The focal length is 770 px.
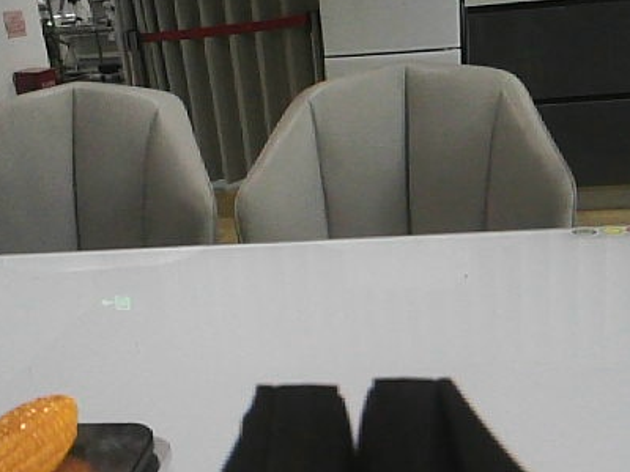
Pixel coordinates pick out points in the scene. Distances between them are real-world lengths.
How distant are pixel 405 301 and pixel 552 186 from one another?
0.40 metres

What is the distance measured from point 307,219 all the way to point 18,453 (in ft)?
2.57

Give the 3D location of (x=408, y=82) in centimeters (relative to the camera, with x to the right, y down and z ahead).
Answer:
(14.5, -23.7, 119.2)

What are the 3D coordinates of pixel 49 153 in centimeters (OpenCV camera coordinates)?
(-42.4, -13.2, 125.8)

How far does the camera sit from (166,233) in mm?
1171

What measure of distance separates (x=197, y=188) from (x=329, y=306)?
46.6cm

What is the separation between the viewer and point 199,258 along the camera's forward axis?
0.90 metres

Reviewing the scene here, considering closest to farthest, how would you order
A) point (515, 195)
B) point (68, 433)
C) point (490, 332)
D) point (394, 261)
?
point (68, 433)
point (490, 332)
point (394, 261)
point (515, 195)

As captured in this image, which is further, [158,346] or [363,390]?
[158,346]

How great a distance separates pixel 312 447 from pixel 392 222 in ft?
3.59

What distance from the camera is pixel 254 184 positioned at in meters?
1.13

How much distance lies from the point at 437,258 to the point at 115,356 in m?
0.34

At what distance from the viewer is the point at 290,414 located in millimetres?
113

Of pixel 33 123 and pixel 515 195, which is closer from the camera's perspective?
pixel 515 195

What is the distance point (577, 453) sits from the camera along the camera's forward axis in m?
0.47

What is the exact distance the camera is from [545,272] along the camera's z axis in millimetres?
750

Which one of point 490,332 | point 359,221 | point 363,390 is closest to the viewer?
point 363,390

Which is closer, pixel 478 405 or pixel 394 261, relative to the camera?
pixel 478 405

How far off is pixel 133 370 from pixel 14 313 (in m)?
0.21

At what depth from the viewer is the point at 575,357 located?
58.5 cm

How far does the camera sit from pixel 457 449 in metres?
0.10

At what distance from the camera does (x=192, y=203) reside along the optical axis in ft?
3.70

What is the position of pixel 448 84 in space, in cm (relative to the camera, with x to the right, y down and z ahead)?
(20.0, -22.8, 115.7)
